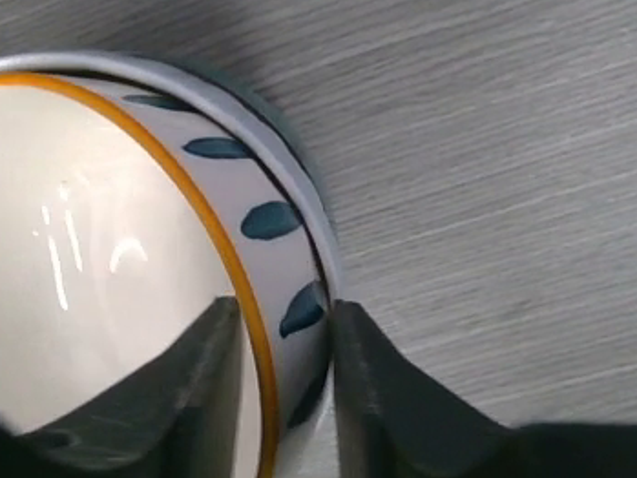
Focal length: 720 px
(1) In this image, is the bowl at (263, 259) less than 0.04m from the tips of the fingers? Return a boolean.
Solution: True
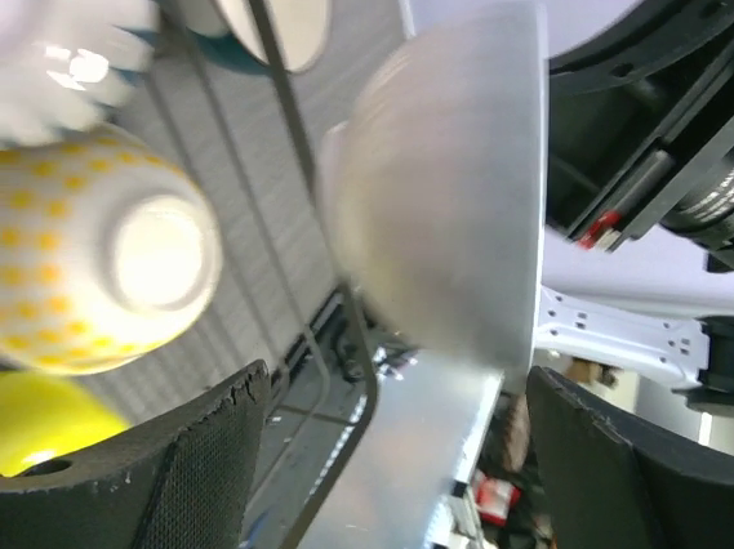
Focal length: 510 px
(2) In this image, is the bowl at (110, 240) less than 0.24m from the tips of the fingers? Return a boolean.
Solution: True
